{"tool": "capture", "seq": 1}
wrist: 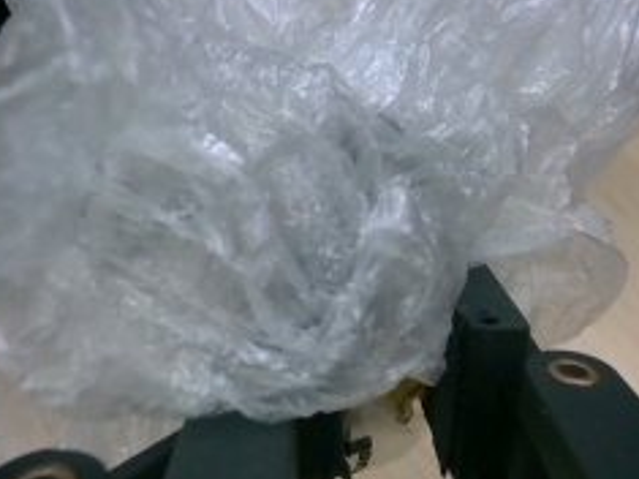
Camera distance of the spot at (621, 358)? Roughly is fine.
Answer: The spot at (621, 358) sits about 37 centimeters away.
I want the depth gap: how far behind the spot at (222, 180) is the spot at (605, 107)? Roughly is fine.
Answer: About 3 centimeters further away.
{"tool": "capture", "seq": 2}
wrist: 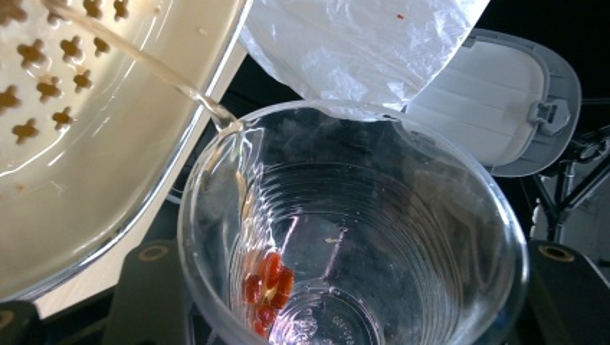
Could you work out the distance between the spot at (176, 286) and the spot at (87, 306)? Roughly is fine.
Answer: Approximately 2 centimeters.
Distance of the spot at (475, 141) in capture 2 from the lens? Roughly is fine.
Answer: Looks like 39 centimeters.
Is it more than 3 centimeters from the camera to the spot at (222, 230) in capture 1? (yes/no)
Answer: Yes
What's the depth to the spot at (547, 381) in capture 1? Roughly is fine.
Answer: The spot at (547, 381) in capture 1 sits about 7 centimeters away.
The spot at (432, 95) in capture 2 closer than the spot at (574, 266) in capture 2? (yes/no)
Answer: No
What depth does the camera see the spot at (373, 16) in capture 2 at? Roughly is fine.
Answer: About 23 centimeters from the camera.
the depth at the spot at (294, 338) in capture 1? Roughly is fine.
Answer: Its depth is about 7 centimeters.
